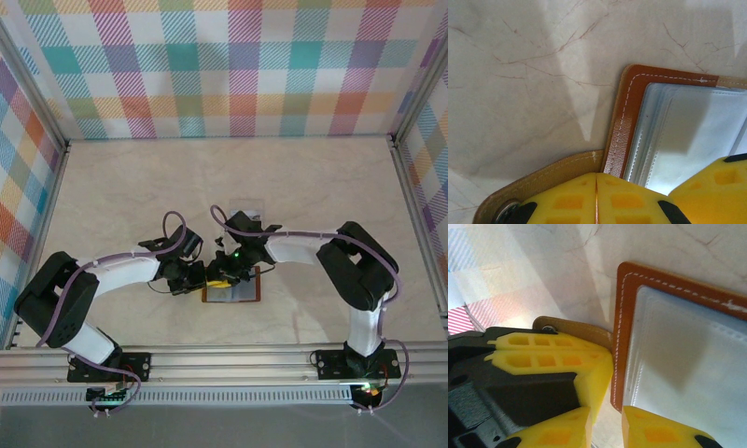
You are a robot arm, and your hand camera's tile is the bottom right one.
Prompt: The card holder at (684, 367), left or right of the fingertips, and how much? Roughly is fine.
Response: Right 0.03m

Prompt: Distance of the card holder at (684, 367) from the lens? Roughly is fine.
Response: 0.07m

